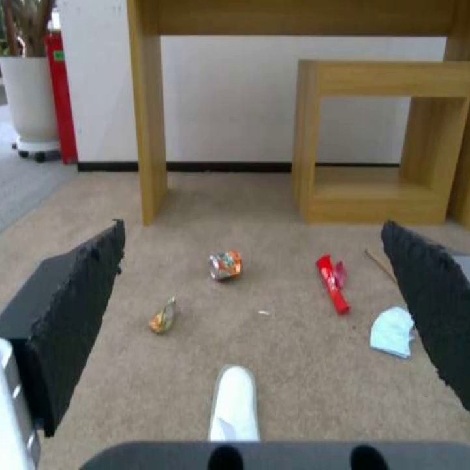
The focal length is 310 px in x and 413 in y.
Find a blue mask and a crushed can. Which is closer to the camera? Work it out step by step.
Blue mask: pixel (393, 331), depth ≈ 76.0 cm
Crushed can: pixel (225, 266), depth ≈ 96.5 cm
Depths: 76.0 < 96.5
Closer: blue mask
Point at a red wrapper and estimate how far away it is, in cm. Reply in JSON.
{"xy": [332, 284], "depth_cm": 91.2}
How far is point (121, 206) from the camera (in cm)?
144.6
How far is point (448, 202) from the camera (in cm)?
135.8
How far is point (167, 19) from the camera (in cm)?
139.3
